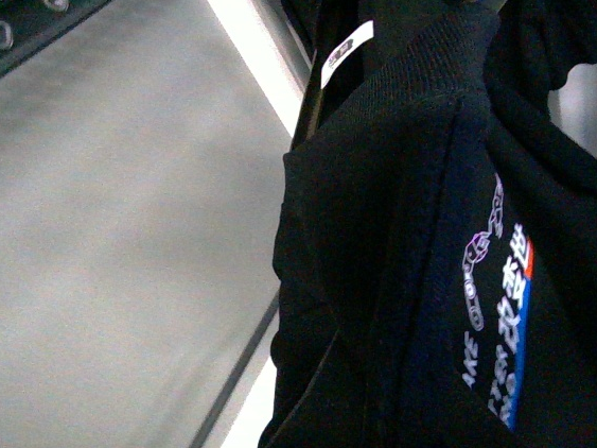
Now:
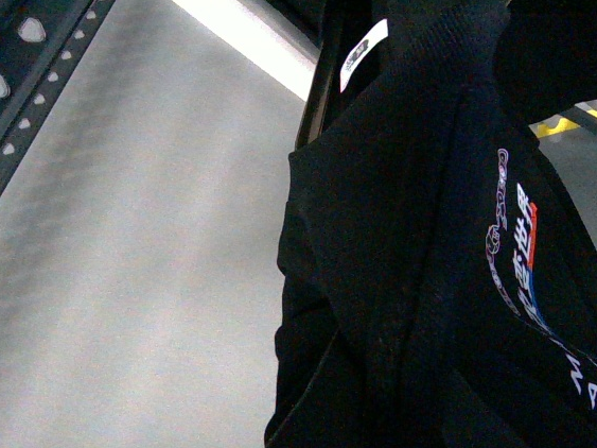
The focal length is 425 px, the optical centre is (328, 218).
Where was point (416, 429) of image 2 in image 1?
on the gripper
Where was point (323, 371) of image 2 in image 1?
on the gripper
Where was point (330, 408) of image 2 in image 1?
on the gripper
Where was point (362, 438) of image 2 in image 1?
on the gripper
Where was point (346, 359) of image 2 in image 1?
on the gripper
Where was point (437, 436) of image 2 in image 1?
on the gripper
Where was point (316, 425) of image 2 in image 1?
on the gripper
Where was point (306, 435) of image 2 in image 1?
on the gripper
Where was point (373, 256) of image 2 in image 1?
on the gripper
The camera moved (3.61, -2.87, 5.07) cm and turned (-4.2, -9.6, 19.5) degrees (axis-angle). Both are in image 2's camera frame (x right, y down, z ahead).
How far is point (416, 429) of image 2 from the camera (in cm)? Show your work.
Same point in image 1: it moves with the camera, so can't triangulate
Estimated depth ≈ 6.4 cm
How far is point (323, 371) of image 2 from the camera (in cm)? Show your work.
Same point in image 1: it moves with the camera, so can't triangulate
Estimated depth ≈ 6.7 cm
